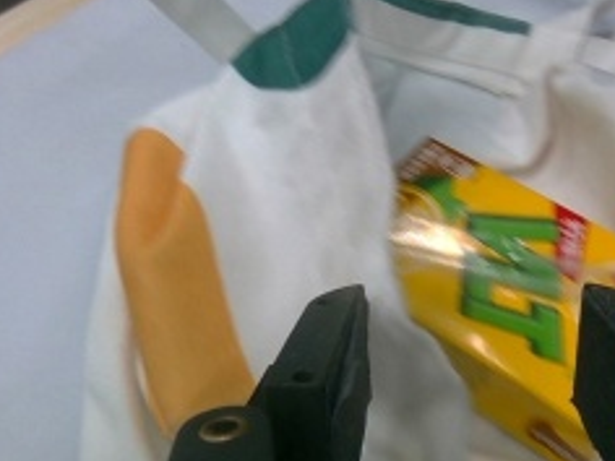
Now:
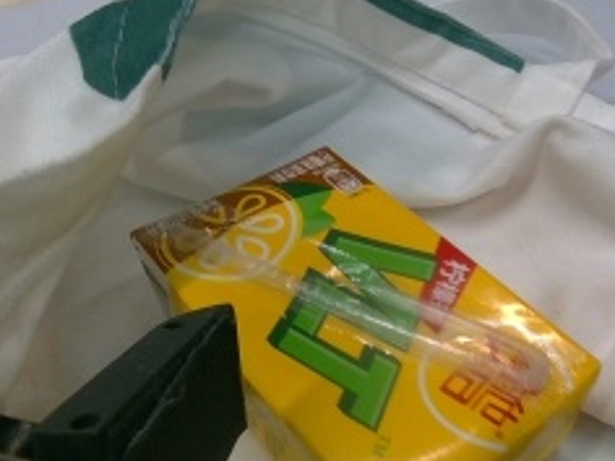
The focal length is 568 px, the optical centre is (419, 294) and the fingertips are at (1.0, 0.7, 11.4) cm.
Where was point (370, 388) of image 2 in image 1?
[545, 334]
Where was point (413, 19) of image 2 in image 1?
[430, 13]
